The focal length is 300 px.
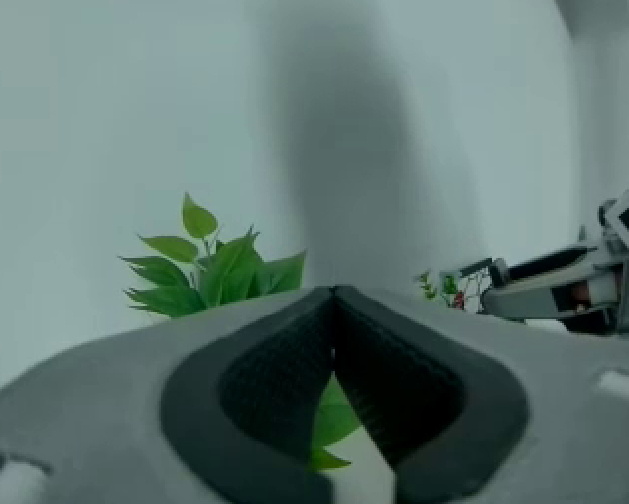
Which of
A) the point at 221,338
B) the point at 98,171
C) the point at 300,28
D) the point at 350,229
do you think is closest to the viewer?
the point at 221,338

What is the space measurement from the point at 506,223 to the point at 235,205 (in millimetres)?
633

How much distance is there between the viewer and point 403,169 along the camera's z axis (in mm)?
461

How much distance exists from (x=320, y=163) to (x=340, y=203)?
65 mm

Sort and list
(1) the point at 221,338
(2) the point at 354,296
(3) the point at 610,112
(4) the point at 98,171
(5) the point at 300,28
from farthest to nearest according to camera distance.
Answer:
(3) the point at 610,112 > (5) the point at 300,28 > (4) the point at 98,171 > (2) the point at 354,296 > (1) the point at 221,338

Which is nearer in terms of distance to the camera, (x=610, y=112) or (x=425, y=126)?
(x=425, y=126)

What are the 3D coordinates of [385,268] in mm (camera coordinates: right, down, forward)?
(115, 30, 495)

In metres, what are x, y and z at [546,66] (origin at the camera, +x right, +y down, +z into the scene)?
(0.717, -0.506, 0.634)

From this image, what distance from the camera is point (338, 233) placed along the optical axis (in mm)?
435

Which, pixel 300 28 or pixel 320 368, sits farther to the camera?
pixel 300 28

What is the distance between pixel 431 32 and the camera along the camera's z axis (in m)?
0.413

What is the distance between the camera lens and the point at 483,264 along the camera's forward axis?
62.2 centimetres

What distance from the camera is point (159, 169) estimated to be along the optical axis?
1.006 ft

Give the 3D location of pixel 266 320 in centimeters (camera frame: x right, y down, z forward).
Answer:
(-1.4, 2.1, 9.4)

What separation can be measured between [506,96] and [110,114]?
2.535ft

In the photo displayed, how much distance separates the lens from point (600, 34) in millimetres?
620

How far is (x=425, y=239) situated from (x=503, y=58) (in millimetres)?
483

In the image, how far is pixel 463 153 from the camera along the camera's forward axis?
0.522m

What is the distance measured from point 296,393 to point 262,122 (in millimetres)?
317

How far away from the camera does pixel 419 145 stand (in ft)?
1.522

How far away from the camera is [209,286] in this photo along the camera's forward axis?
0.270 meters

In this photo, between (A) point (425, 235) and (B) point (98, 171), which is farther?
(A) point (425, 235)

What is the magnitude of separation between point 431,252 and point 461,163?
0.183 meters
